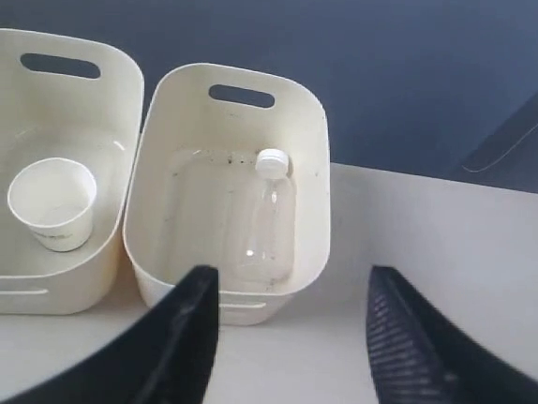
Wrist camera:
If a tracker's offset is estimated x minus true x (rightward positive), and it put the estimate on the handle cut-out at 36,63 when the truth was the bottle at 259,236, is the offset positive or negative?
a) positive
b) negative
b)
Which way, left or right in the camera's view, would the paper cup move if kicked on the side turned toward the bottle at 259,236?
a) left
b) right
a)
